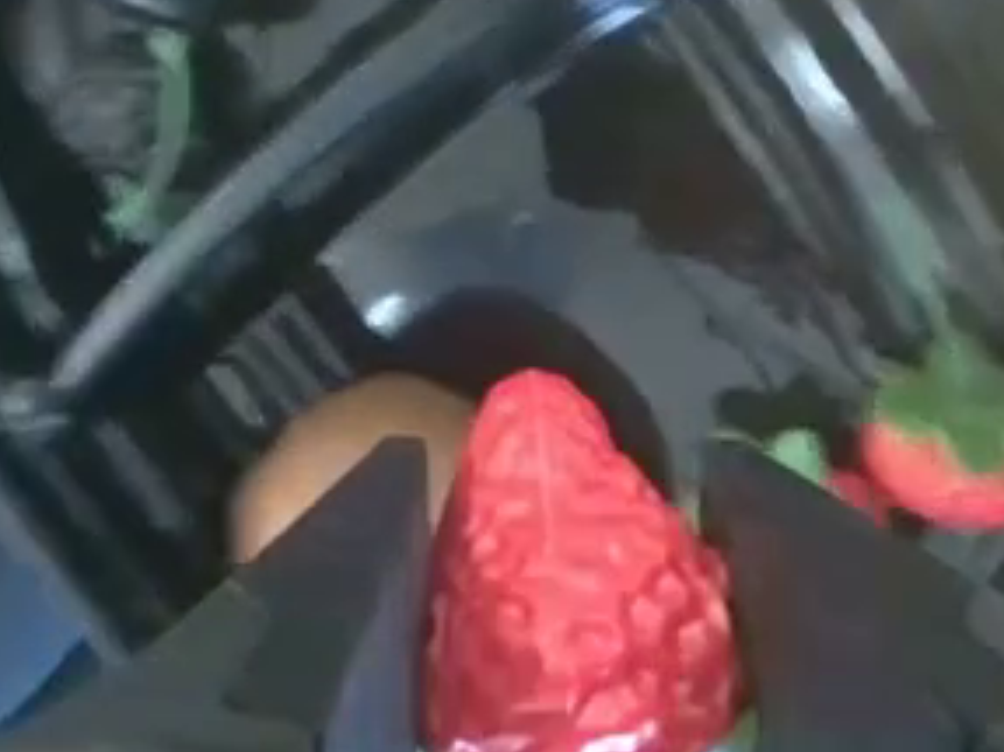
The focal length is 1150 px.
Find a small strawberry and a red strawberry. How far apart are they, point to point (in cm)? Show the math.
Small strawberry: at (967, 431), depth ≈ 14.6 cm
Red strawberry: at (578, 687), depth ≈ 8.6 cm
Gap across the image ≈ 5.6 cm
Depth gap = 14.6 − 8.6 = 6.0 cm
Straight-line distance = √(gap across the image² + depth gap²) = √(5.6² + 6.0²) = 8.2 cm
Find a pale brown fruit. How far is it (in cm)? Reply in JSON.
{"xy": [386, 407], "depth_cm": 17.3}
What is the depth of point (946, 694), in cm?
6.0
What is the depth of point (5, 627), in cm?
58.8
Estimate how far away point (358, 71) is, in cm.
14.9
